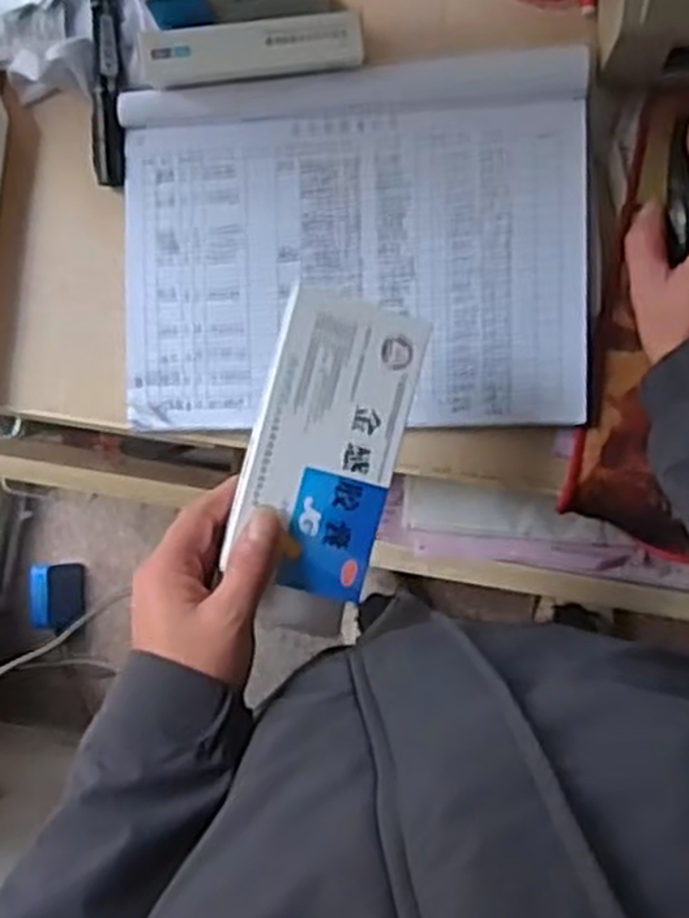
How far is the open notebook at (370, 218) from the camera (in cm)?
61.1
